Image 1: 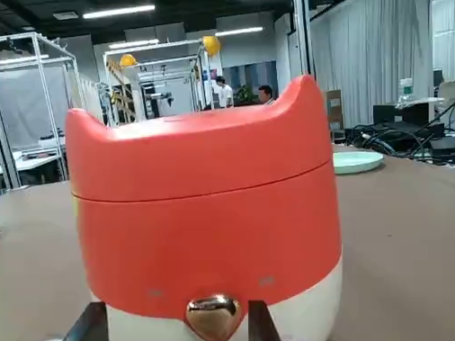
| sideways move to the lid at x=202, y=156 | Right by 0.01 m. |
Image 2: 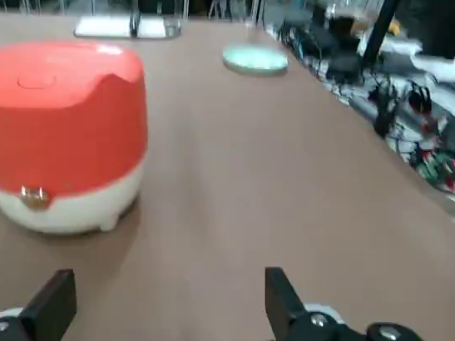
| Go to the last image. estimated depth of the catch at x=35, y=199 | 0.30 m. |
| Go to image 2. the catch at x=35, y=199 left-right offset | Left by 0.14 m. |
